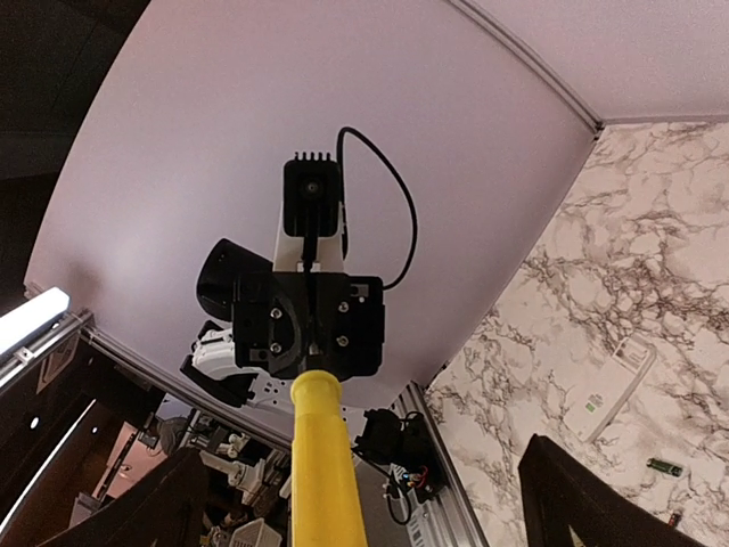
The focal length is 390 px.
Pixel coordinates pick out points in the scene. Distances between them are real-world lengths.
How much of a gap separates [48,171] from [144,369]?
2920 mm

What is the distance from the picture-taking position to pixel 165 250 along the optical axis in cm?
72.8

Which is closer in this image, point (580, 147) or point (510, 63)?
point (510, 63)

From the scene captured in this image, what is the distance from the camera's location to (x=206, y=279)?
1.042ft

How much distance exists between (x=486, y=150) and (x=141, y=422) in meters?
1.069

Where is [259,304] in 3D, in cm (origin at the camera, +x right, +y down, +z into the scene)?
(-6.4, 2.2, 25.4)

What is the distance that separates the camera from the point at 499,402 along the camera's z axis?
584mm

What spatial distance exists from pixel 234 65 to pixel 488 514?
866mm

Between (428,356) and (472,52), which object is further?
(428,356)

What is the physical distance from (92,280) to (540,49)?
1065 millimetres

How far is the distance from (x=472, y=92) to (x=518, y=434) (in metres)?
0.637

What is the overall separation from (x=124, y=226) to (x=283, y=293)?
658 millimetres

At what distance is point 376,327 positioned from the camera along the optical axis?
27.2 centimetres

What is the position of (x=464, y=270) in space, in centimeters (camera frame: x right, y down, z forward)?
(22.7, 0.0, 80.3)

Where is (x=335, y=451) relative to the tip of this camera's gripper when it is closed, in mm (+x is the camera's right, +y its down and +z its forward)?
(-8, -3, 3)

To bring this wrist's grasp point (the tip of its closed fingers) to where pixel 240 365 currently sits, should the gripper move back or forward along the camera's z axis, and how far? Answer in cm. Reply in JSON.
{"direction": "forward", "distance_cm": 16.1}

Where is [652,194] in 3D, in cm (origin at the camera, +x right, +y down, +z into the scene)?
(46.6, -12.0, 48.9)

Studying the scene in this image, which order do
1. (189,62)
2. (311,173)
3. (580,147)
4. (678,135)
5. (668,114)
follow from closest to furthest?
(311,173), (678,135), (668,114), (189,62), (580,147)

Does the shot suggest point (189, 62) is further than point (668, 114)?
Yes

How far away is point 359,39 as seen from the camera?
672mm

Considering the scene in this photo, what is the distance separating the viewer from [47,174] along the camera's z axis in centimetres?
262.6

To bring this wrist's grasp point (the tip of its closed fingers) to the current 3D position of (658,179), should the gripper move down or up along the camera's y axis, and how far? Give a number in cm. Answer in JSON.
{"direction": "up", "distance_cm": 19.6}

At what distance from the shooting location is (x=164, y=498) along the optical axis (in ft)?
0.234

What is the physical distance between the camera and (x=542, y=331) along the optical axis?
0.585 m

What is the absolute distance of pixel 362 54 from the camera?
2.232 feet

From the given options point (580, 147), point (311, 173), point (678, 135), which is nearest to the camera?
point (311, 173)

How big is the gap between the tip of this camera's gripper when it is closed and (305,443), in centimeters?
1.8
